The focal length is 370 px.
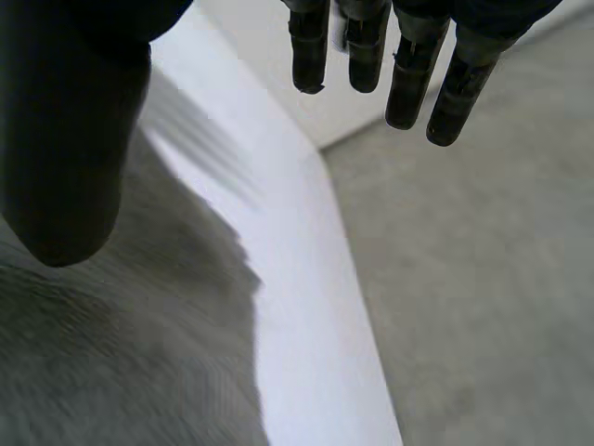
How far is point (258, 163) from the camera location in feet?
1.688

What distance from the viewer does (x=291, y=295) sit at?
434 millimetres

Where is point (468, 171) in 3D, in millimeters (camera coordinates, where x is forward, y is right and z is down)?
(689, 330, -92)

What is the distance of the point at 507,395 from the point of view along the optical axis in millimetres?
513

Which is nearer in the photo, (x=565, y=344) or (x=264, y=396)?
(x=264, y=396)

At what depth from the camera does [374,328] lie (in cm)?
65.3

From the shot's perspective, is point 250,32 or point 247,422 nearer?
point 247,422

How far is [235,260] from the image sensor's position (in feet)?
1.150

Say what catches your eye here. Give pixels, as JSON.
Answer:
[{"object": "towel", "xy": [121, 361]}]

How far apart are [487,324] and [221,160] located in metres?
0.471

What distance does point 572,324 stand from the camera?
509 millimetres

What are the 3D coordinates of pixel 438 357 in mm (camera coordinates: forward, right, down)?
(581, 231, 219)

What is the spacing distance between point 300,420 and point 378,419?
0.726 ft

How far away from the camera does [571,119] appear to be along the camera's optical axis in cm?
62.9

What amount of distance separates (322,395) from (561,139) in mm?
586

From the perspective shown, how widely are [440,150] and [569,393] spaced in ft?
1.506

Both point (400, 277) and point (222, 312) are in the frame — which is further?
point (400, 277)

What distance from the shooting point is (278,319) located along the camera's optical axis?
38.2cm
